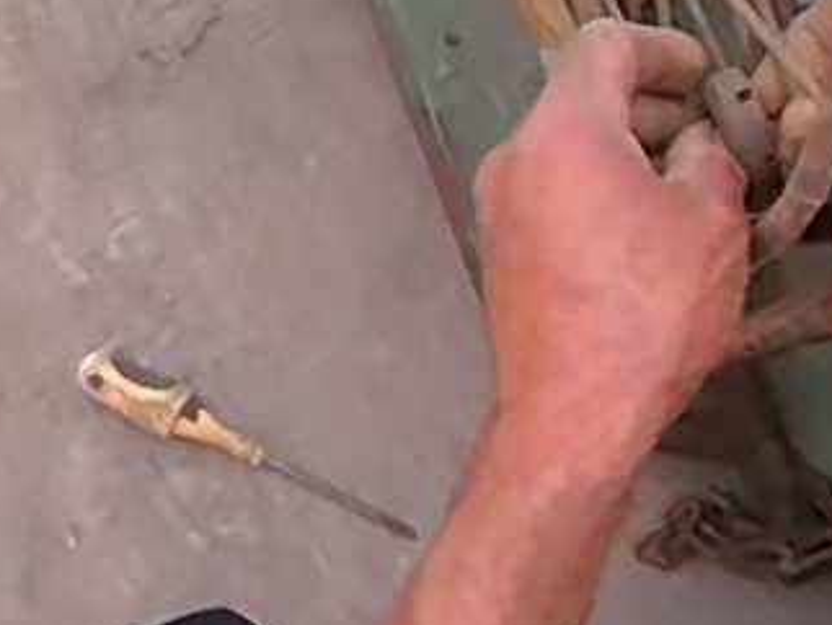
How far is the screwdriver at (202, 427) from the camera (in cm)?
84.9
